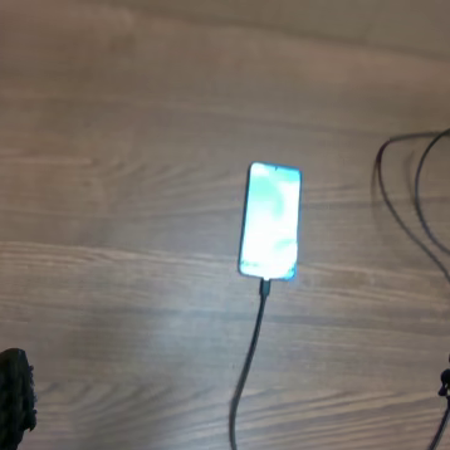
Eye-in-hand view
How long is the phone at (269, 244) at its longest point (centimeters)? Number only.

15.9

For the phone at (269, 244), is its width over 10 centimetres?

No

